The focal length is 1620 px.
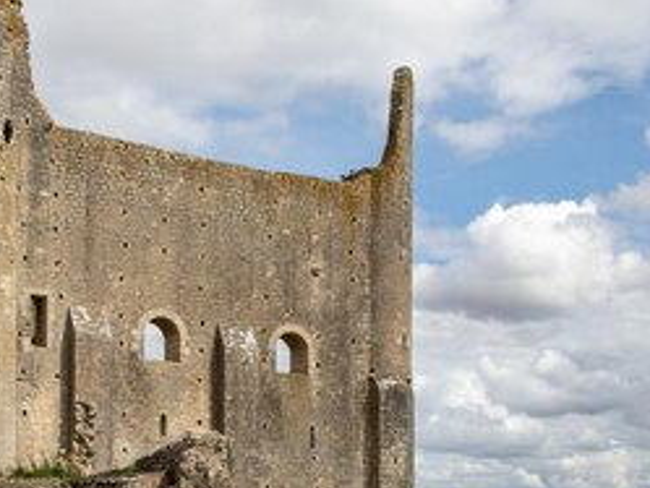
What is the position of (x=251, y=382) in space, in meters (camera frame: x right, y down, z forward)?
(-1.37, 2.59, 30.28)

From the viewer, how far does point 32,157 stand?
2694cm

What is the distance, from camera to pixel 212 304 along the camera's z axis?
30.1 metres

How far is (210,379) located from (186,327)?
1.10 meters

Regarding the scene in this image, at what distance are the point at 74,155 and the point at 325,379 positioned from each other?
283 inches

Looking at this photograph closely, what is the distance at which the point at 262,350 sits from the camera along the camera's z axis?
30.7 meters

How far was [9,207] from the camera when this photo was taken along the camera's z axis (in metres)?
26.3

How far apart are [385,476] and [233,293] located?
4959mm

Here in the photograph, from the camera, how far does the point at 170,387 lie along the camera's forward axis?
95.6 feet

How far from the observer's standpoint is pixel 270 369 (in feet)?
101

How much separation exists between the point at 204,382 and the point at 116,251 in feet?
10.1

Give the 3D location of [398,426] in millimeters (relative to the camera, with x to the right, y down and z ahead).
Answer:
(1440, 3638, 32435)

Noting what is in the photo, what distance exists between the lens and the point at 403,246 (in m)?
33.5

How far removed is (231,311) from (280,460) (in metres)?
3.01

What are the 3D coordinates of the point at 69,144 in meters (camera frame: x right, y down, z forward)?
(-4.43, -1.72, 27.86)

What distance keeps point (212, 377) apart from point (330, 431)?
3.11 meters

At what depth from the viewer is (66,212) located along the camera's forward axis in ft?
90.4

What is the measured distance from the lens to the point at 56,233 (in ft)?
89.5
